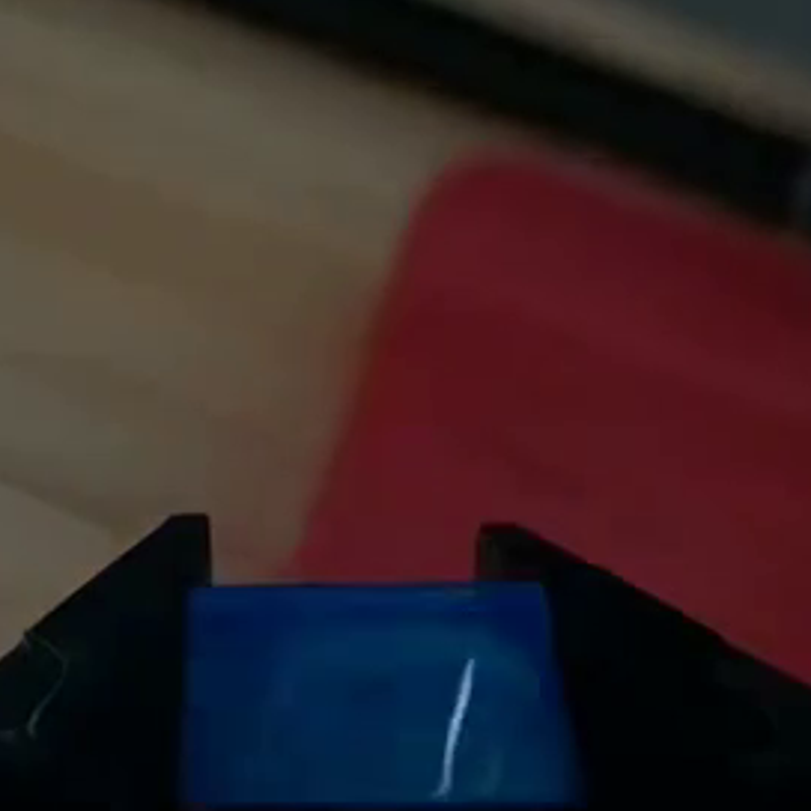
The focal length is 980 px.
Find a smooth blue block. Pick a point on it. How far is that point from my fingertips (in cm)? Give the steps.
Where the fingertips would meet: pixel (356, 553), depth: about 10.9 cm
Smooth blue block: pixel (377, 693), depth: about 7.3 cm
Forward = object depth - fingertip depth = 7.3 - 10.9 = -3.6 cm
Right of the fingertips: about -0.2 cm
Down from the fingertips: about 0.4 cm
Distance = sqrt(forward^2 + right^2 + down^2) = sqrt((-3.6)^2 + (-0.2)^2 + 0.4^2) = 3.6 cm
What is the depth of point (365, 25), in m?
0.25
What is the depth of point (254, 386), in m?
0.25
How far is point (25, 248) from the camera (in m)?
0.25
